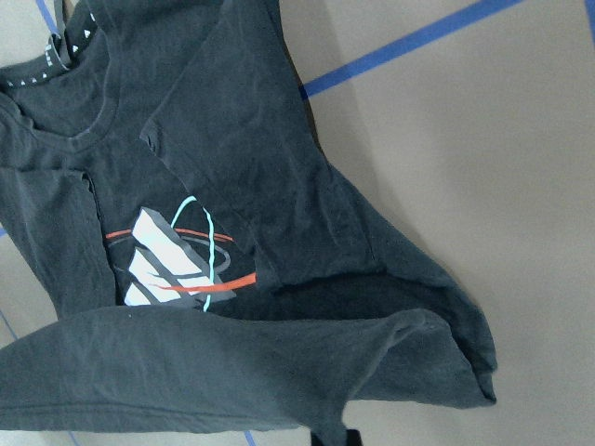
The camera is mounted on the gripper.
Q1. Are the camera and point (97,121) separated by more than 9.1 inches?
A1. Yes.

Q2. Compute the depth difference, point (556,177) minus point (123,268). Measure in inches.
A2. -8.5

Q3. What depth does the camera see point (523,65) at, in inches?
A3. 9.8

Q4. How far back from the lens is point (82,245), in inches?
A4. 19.4

